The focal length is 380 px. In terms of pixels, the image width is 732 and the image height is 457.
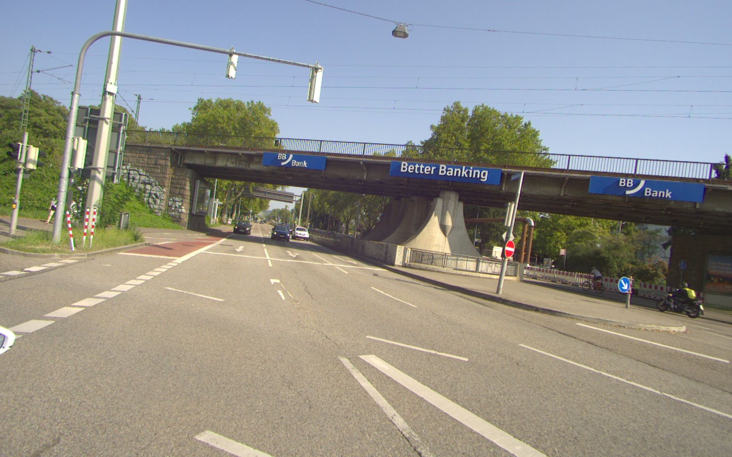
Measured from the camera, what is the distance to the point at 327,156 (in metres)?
25.3

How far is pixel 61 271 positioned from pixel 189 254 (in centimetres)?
629

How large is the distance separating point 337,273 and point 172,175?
22.0m

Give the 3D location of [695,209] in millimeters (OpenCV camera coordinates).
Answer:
(17066, -1465, 19579)

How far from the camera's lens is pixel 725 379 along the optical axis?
6.14 metres

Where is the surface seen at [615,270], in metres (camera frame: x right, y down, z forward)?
(22.14, 2.73, 33.62)

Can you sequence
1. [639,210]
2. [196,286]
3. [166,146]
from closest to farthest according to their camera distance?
[196,286] < [639,210] < [166,146]

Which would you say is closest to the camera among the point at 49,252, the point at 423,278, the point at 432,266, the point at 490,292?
the point at 49,252

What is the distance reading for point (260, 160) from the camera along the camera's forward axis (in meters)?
28.5

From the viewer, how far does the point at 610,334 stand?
9.15 m

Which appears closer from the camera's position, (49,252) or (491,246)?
(49,252)

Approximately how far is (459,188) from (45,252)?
790 inches

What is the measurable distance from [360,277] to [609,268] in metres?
29.2

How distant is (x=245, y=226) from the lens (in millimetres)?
41685

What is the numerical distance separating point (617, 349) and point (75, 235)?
14614 mm

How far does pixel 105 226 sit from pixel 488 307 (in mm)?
14161

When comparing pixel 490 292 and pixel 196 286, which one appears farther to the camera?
pixel 490 292

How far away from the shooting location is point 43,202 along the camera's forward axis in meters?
23.0

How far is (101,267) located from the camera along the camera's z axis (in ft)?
29.3

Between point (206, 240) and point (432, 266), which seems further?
point (206, 240)

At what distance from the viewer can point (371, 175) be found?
25590 mm

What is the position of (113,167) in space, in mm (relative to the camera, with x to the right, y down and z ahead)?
(-9668, -2608, 14291)

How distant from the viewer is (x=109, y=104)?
13.8 m
